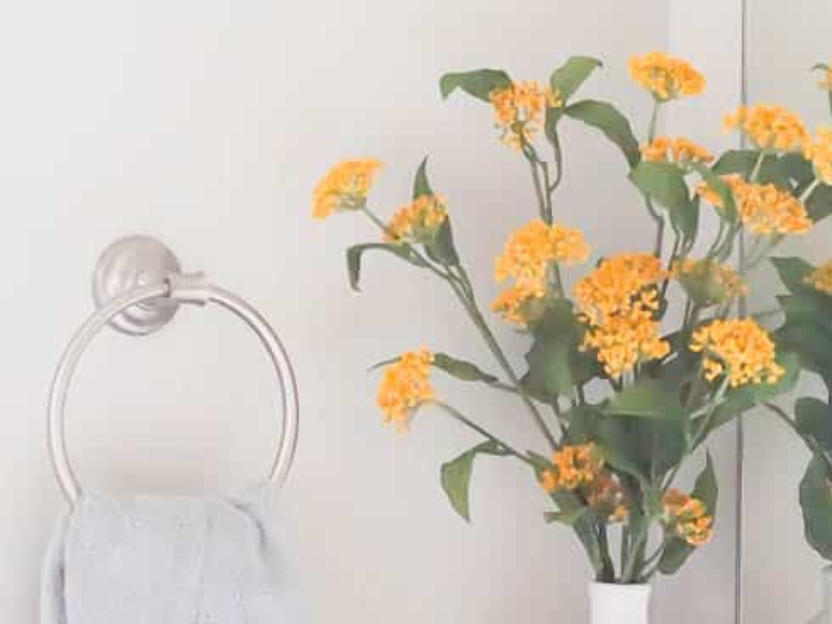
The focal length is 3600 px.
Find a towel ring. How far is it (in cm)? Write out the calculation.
Location: (143, 310)
Opposite edges: (82, 325), (289, 361)
Size in the image = √((289 - 82)² + (361 - 325)²) = 210 px
True size ≈ 11.9 cm
Depth = focal length × true size / size in the image = 3600 × 11.9 / 210 = 204.0 cm
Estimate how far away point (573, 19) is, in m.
2.244
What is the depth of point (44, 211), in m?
2.034
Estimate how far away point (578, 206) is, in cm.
225.2
